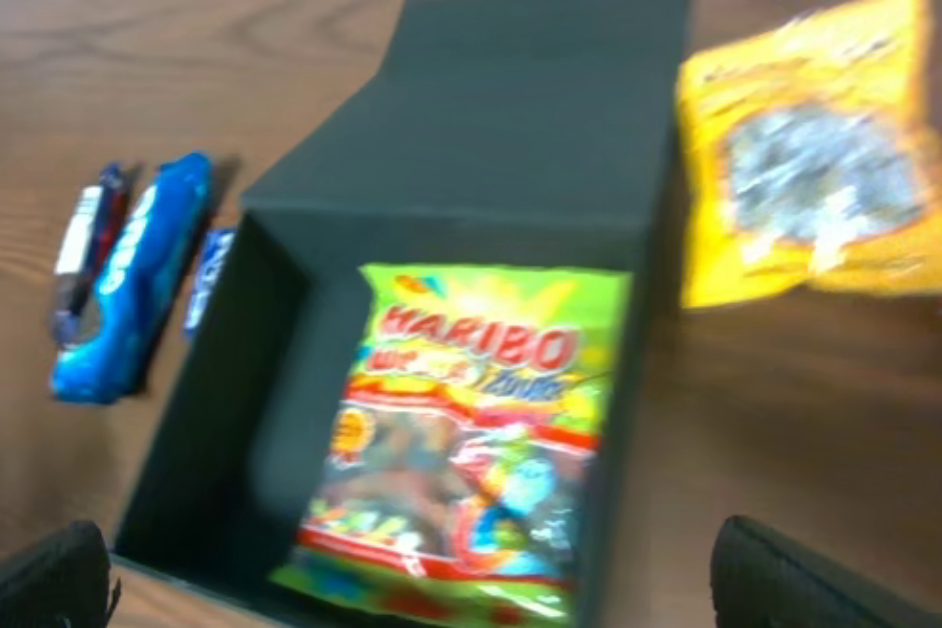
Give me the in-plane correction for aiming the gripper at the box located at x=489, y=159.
right 1.7 in / up 1.0 in

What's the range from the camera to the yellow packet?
10.7 in

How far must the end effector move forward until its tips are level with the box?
9.6 in

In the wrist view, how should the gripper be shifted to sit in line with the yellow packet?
right 7.5 in / up 0.4 in

